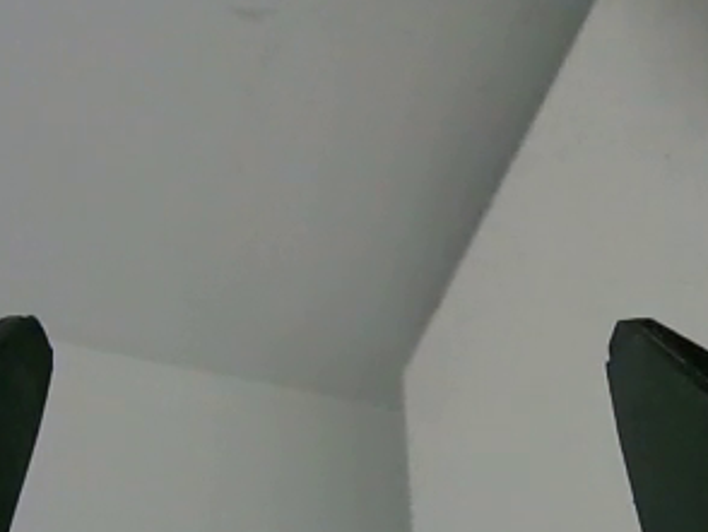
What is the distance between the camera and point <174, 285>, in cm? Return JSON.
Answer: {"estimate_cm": 82.0}
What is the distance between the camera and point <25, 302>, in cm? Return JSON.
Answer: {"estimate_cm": 83.0}
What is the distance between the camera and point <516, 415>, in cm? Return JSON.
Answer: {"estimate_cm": 55.1}
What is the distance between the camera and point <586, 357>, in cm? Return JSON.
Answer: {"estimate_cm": 48.0}
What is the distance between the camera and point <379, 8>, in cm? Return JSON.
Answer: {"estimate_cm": 64.2}
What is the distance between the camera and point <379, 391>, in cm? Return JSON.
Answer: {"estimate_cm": 91.0}
